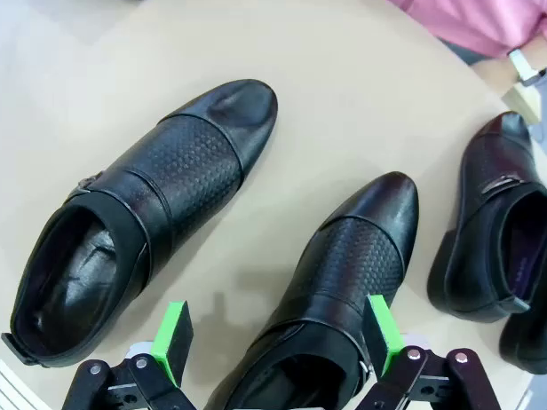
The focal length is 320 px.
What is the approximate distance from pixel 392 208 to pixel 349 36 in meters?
0.202

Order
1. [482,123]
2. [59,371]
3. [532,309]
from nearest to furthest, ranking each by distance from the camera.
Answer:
[59,371] → [532,309] → [482,123]

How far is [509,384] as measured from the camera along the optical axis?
0.272 meters

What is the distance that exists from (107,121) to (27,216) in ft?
0.378

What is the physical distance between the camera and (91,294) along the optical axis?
0.539ft

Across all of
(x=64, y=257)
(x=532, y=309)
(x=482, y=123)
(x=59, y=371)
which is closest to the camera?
(x=64, y=257)

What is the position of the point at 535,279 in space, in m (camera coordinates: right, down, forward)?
(0.226, 0.062, 0.205)

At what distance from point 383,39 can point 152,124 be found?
0.874 feet

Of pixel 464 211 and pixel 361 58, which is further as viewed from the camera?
pixel 361 58

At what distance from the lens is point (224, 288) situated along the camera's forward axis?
0.818 feet

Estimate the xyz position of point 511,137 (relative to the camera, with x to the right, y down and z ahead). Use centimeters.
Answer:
(26.5, -7.7, 28.3)

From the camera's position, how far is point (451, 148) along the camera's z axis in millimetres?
308

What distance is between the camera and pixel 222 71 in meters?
0.282

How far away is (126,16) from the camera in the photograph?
0.279m

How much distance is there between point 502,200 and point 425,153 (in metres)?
0.098

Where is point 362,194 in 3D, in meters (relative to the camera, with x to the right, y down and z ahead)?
(0.071, -0.008, 0.250)

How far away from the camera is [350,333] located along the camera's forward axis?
16.9 centimetres

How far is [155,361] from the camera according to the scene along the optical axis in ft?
0.299

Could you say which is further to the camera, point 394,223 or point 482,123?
point 482,123

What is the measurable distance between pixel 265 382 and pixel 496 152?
0.296 m

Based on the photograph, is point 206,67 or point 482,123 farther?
point 482,123

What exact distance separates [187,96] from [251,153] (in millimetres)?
90

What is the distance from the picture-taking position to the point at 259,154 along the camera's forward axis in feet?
0.844
